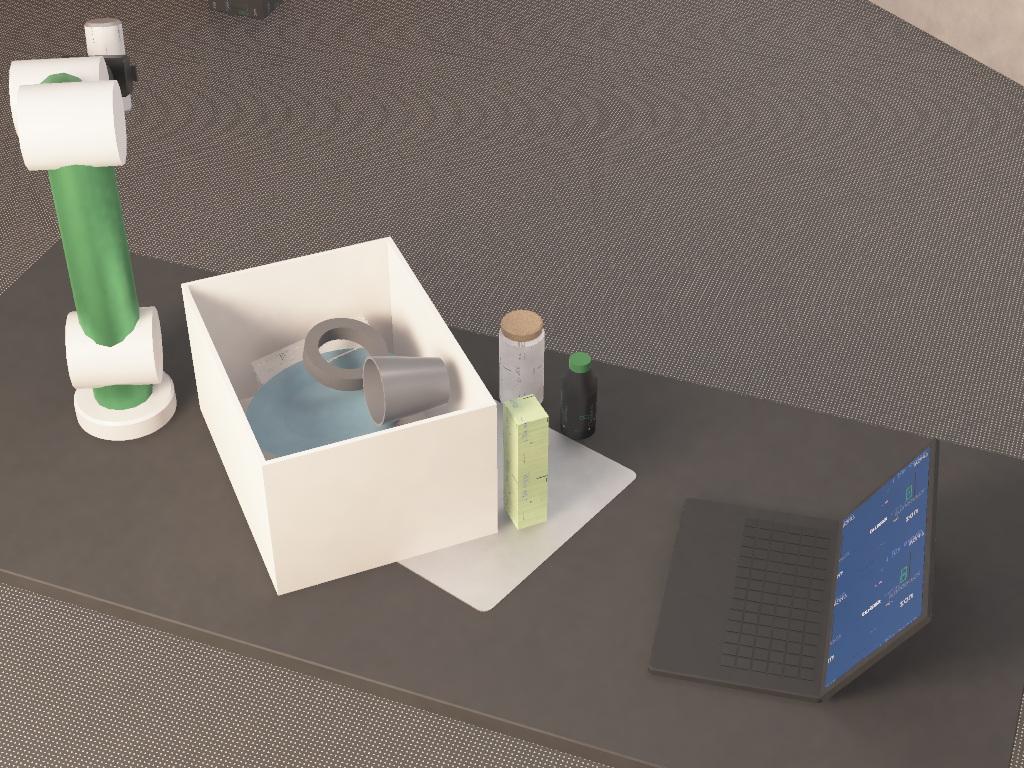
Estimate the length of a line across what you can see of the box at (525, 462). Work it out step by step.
Real span: about 5.9 cm
Endpoints: (503, 462), (547, 462)
Span in the image = 547 - 503 = 44 px
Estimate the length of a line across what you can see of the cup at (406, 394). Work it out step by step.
Real span: about 7.5 cm
Endpoints: (406, 357), (406, 416)
Span in the image = 416 - 357 = 59 px
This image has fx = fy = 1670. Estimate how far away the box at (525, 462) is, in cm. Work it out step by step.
Depth = focal length * real span / span in the image = 1670 * 5.9 / 44 = 223.9 cm
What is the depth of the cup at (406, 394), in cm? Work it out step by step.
Depth = focal length * real span / span in the image = 1670 * 7.5 / 59 = 212.3 cm
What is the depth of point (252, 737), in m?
2.843
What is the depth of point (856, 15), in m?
4.932
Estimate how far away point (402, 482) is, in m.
2.077
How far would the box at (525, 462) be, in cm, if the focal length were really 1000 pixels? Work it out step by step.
Depth = focal length * real span / span in the image = 1000 * 5.9 / 44 = 134.1 cm
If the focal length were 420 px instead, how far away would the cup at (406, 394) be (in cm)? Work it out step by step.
Depth = focal length * real span / span in the image = 420 * 7.5 / 59 = 53.4 cm
